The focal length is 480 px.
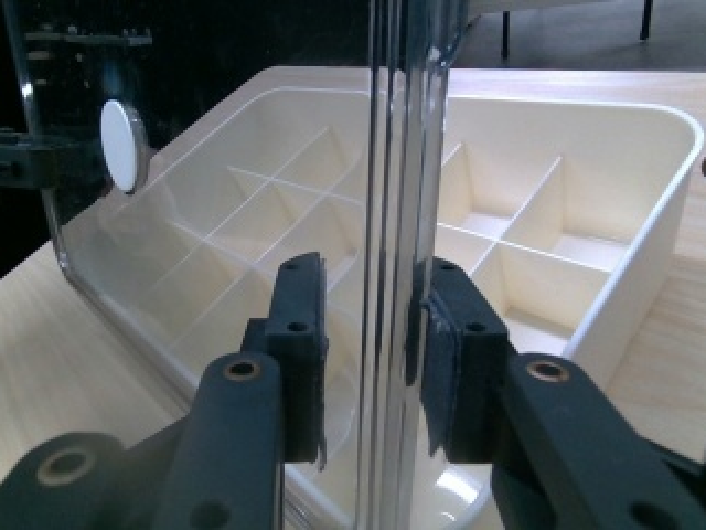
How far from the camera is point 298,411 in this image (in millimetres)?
77

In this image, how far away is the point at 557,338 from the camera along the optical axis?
227 mm

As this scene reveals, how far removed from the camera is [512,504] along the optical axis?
0.227 feet

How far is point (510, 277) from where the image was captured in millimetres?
226

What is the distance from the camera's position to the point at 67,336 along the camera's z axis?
376 millimetres

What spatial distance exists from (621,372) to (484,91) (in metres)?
0.273

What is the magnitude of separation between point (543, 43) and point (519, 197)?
1812mm

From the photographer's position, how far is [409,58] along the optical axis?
6.6 cm

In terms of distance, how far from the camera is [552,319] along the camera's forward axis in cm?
23.0

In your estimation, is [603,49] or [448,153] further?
[603,49]

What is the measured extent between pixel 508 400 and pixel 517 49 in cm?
203.8

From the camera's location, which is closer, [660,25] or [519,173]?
[519,173]

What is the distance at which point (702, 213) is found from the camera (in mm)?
250

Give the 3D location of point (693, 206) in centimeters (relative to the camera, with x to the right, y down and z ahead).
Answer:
(17.3, -3.0, 25.4)

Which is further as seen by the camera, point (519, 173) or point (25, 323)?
point (25, 323)

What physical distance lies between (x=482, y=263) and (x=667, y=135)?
0.087 m

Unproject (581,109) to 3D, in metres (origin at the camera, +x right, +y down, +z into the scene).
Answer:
(0.101, -0.069, 0.217)

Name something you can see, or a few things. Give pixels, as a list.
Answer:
- tray [654,252]
